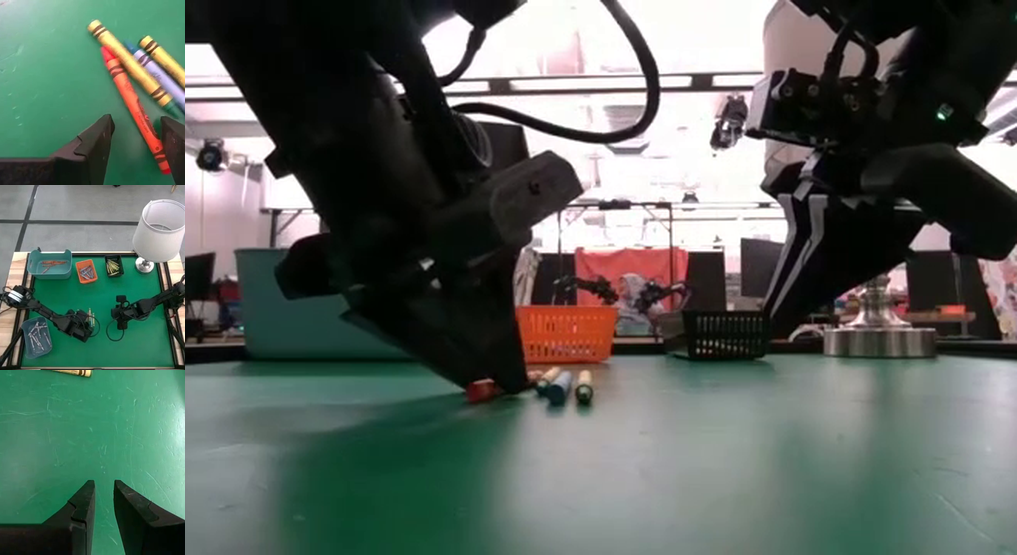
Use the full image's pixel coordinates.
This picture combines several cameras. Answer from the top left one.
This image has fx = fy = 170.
Calculate the distance from the yellow crayon near column 129, row 65 to the red-orange crayon near column 134, row 105. (Unit: metres) Answer: Just about 0.027 m.
Can you tell how far the yellow crayon near column 129, row 65 is from the camera? (Unit: metres) Answer: About 0.107 m from the camera.
distance the spot at column 103, row 123 and the blue crayon near column 176, row 95
(Unit: metres) Answer: Close to 0.050 m.
The red-orange crayon near column 134, row 105 — depth? (Unit: metres) Answer: Roughly 0.101 m from the viewpoint.
